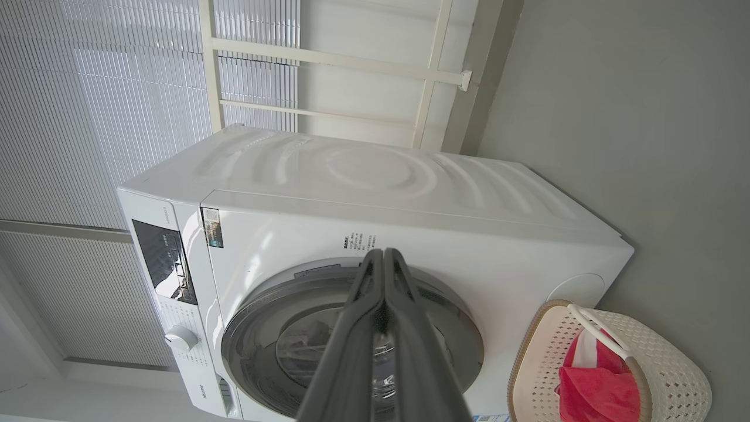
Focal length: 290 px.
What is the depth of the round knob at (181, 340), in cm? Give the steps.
Physical size: about 5.2 cm
Edge pixels: (170, 328), (190, 349)
Apparent size = sqrt((190 - 170)^2 + (349 - 328)^2) = 29 px
Distance from the camera = focal length * physical size / apparent size = 290 * 5.2 / 29 = 52.0 cm
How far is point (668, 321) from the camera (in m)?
0.407
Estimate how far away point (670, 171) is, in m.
0.431
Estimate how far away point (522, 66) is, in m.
0.890
